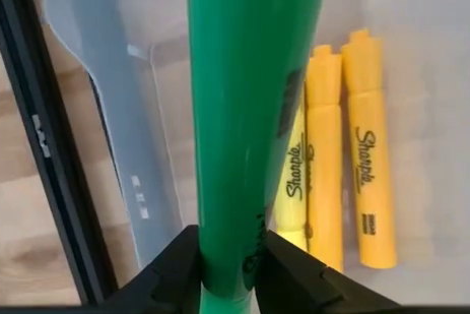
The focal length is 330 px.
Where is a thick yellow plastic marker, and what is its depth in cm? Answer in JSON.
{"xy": [291, 191], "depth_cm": 17.5}
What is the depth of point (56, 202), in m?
0.216
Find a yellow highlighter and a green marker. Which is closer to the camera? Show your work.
Yellow highlighter: pixel (361, 51), depth ≈ 15.4 cm
Green marker: pixel (251, 35), depth ≈ 4.7 cm
Comparison: 4.7 < 15.4
Closer: green marker
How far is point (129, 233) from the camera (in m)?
0.231
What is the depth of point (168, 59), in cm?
19.5
